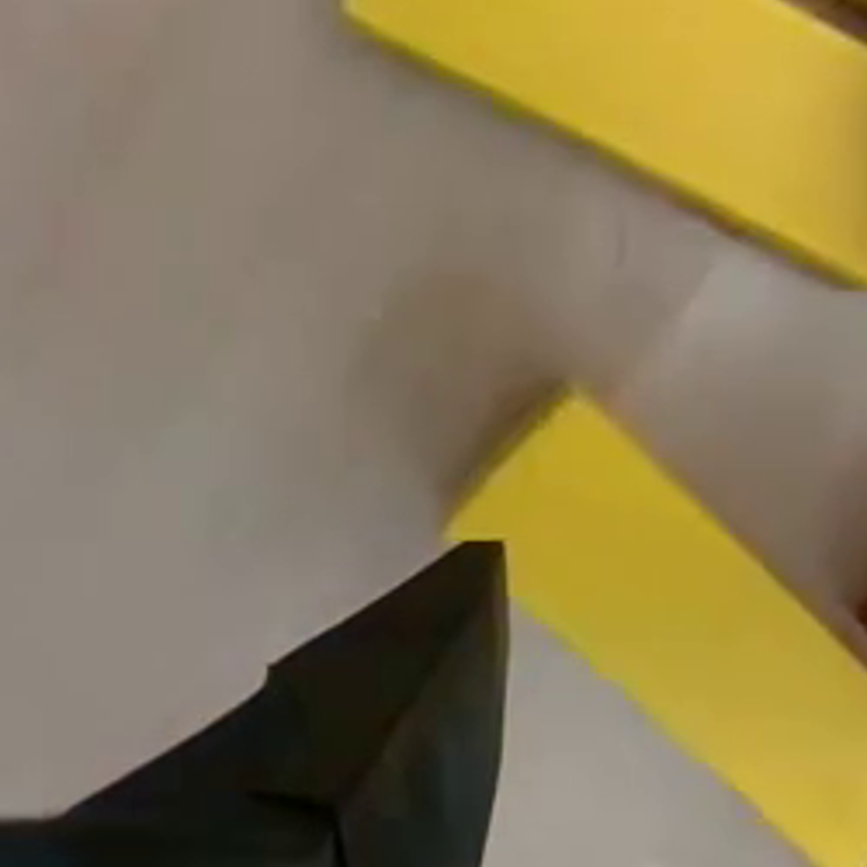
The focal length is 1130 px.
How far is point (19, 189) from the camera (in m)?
0.142
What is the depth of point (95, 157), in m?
0.142
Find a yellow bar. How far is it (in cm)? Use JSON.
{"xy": [705, 629], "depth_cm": 14.3}
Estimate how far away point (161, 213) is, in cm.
14.4
